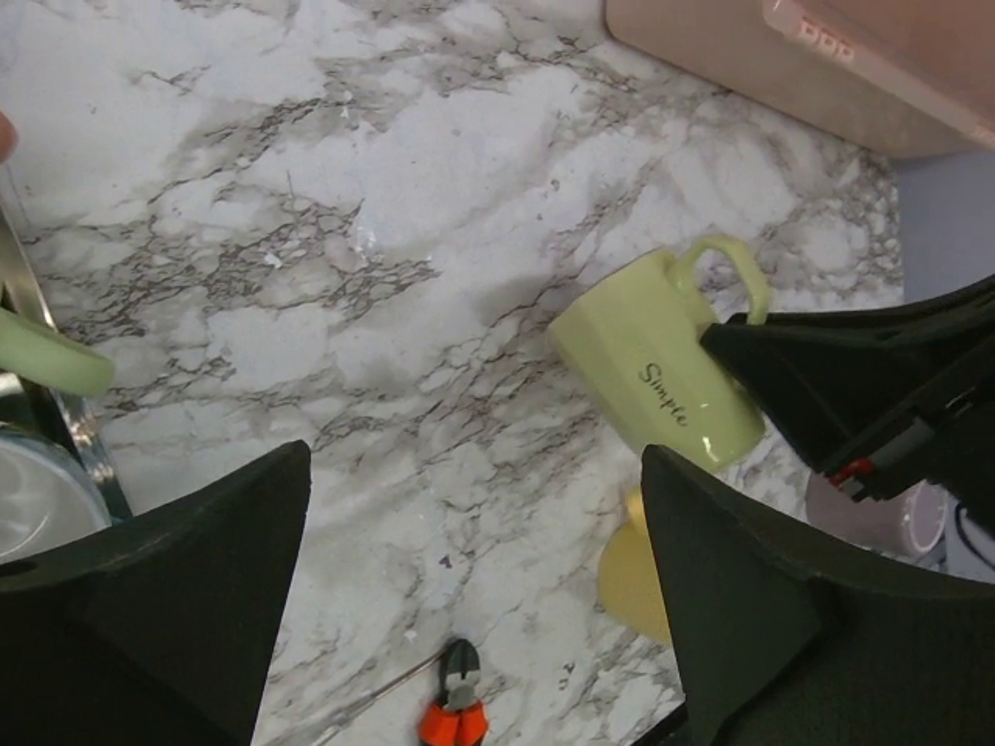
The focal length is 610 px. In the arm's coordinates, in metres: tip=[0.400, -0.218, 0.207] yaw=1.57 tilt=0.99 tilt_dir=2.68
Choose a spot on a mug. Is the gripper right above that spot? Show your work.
Mug: pixel (630, 333)
Going straight down, the gripper lands at: (278, 411)
Gap right in the image ≈ 0.147 m
Gap up in the image ≈ 0.039 m
Image right, in the arm's axes = (cos(yaw), sin(yaw)) = (cos(1.57), sin(1.57)) = (0.001, 1.000)
Image up, in the arm's axes = (-sin(yaw), cos(yaw)) = (-1.000, 0.001)
Move = gap right · image right + gap up · image up = 0.147 · (0.001, 1.000) + 0.039 · (-1.000, 0.001) = (-0.039, 0.147) m
New position = tip + move = (0.400, -0.218) + (-0.039, 0.147) = (0.361, -0.071) m
Length of the move = √((-0.039)² + 0.147²) = 0.152 m
Lined up (within 0.02 m)? 0.152 ≥ 0.02, so no
